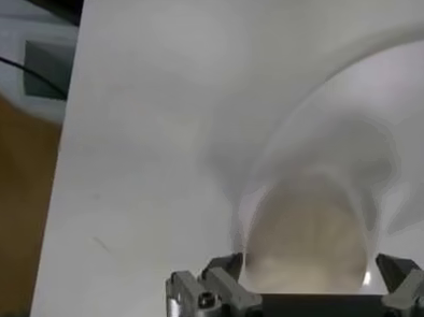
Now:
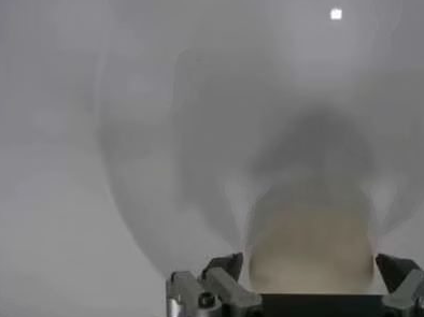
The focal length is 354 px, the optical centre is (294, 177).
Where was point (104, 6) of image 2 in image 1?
[244, 147]
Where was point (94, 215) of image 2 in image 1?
out of view
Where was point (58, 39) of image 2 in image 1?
[201, 173]
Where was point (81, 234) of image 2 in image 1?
out of view
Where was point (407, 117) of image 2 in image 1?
out of view
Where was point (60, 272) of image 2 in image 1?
out of view
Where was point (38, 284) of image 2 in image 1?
out of view
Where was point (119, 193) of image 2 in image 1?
out of view
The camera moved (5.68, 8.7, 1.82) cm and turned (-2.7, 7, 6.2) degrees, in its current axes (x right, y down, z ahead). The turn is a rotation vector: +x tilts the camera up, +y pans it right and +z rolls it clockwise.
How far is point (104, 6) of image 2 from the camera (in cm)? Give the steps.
Match in image 1: (244, 147)
Lens distortion: small
Corrected for the turn = (244, 147) rotated by (2.7, -7, -6.2) degrees = (195, 137)
Shift in y = 137 − 6 = 131 px
Pixels from centre = 137 − 177 = -40 px
Depth = (focal length × move down − pixels from centre × move ahead) / shift = (354 × 8.7 − (-40) × 1.82) / 131 = (3079.8 − (-72.8)) / 131 = 3152.6 / 131 = 24.1 cm
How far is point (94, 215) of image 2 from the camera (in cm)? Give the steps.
Match in image 1: out of view, so can't triangulate
Depth ≈ 23.6 cm
